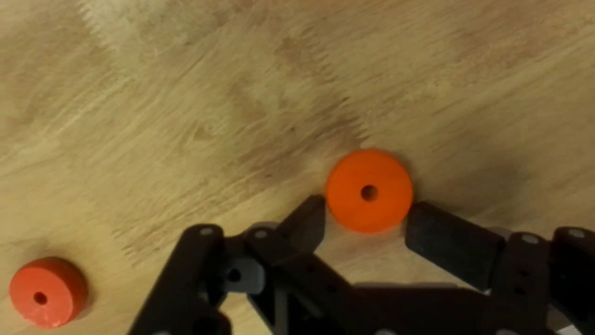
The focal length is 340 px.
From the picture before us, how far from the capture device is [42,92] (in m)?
0.16

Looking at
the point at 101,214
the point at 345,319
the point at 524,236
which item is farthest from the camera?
the point at 101,214

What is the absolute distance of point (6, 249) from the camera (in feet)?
0.60

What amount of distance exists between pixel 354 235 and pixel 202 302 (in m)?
0.09

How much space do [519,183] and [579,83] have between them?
1.75 inches

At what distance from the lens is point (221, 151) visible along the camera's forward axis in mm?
158

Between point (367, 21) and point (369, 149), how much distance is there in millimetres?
53

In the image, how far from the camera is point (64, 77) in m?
0.16

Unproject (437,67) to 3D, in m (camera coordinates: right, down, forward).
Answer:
(0.057, -0.042, 0.140)

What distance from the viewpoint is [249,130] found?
6.07 inches

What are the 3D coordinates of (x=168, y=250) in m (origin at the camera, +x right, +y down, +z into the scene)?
(-0.066, 0.041, 0.173)

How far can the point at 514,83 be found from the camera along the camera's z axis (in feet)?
0.45

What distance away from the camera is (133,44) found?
151 millimetres

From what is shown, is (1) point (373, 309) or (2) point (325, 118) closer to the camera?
(1) point (373, 309)

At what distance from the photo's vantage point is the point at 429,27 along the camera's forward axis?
5.39 inches

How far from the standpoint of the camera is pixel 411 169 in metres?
0.15

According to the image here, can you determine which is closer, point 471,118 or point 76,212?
point 471,118

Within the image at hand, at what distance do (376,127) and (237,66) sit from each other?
2.59 inches

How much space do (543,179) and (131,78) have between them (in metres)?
0.19

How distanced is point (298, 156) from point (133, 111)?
0.260 ft

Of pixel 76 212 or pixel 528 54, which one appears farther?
pixel 76 212

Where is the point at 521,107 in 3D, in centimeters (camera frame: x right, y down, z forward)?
(9.1, -2.5, 14.0)

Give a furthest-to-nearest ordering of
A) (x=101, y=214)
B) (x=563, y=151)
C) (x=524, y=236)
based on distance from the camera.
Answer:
(x=101, y=214) → (x=563, y=151) → (x=524, y=236)
